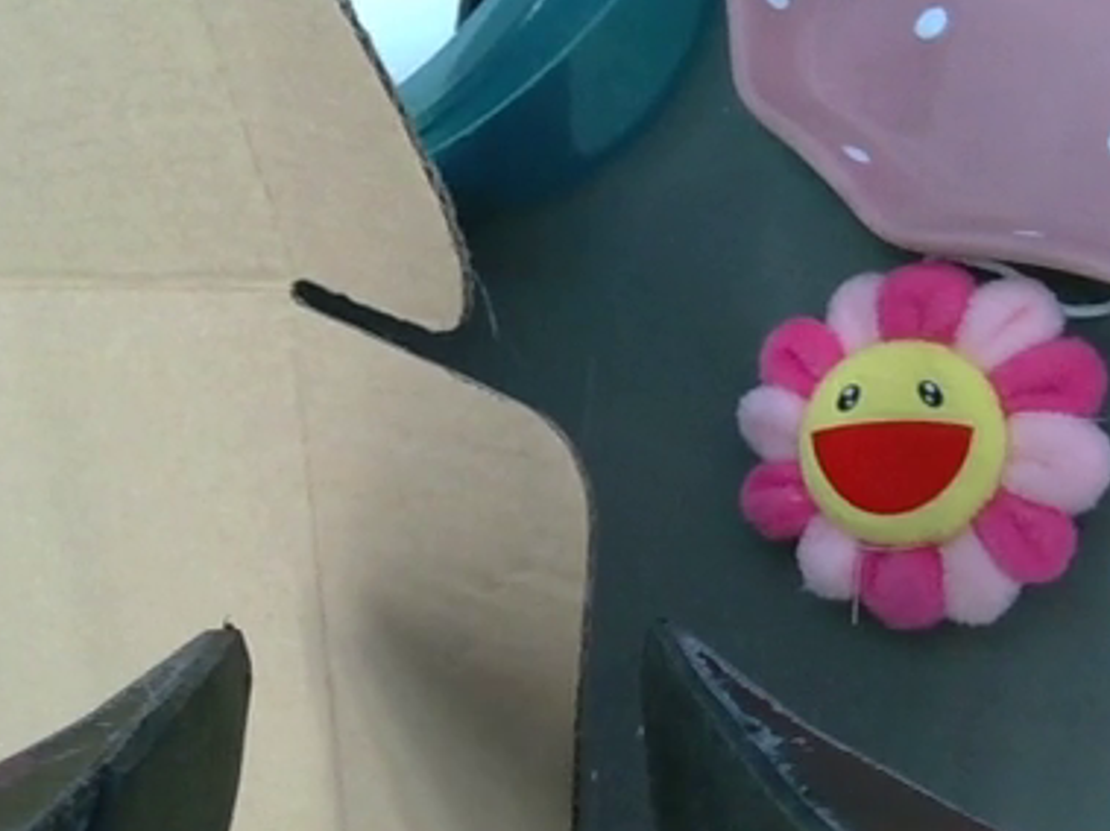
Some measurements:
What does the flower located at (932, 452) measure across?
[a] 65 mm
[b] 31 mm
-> a
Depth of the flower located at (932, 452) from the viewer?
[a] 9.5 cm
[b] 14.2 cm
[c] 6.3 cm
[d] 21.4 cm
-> d
